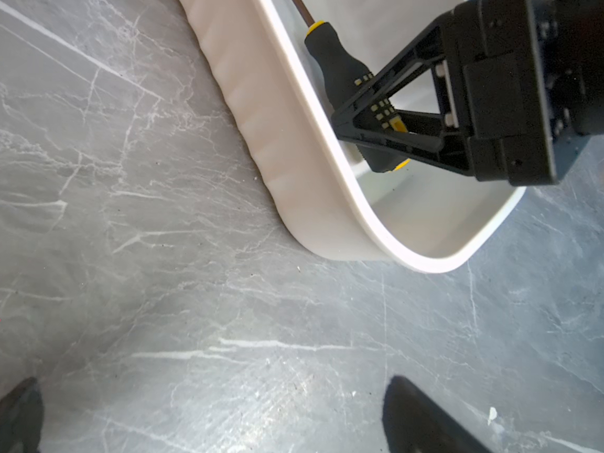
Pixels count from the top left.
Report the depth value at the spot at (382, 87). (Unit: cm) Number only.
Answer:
20.1
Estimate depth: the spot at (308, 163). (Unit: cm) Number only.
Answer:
15.5
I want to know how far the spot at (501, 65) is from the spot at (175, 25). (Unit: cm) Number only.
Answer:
15.4
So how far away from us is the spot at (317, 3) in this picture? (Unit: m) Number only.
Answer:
0.253
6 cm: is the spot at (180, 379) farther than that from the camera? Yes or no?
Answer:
yes
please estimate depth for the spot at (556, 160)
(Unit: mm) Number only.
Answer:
158
